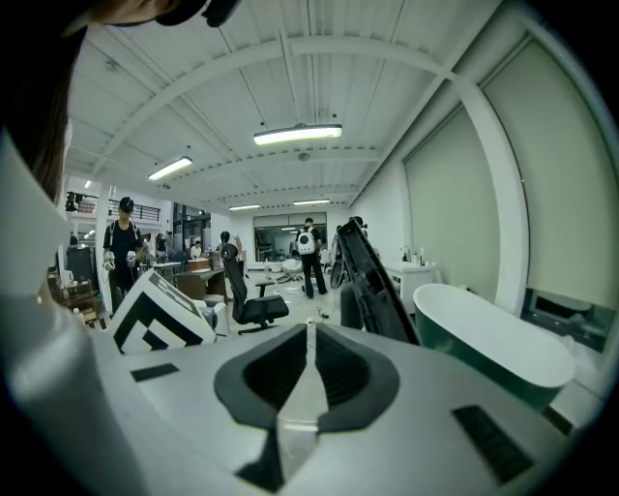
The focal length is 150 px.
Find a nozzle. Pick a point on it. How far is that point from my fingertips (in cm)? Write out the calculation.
Where the fingertips would meet: at (301, 318), depth ≈ 10.7 cm
Nozzle: at (374, 284), depth ≈ 18.1 cm
Ahead = object depth - fingertip depth = 18.1 - 10.7 = 7.4 cm
Right of the fingertips ≈ 9.2 cm
Down from the fingertips ≈ -0.8 cm
Straight-line distance = sqrt(ahead^2 + right^2 + down^2) = sqrt(7.4^2 + 9.2^2 + (-0.8)^2) = 11.8 cm
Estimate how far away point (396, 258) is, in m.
2.463
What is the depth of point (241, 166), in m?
2.534
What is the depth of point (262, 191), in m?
4.328
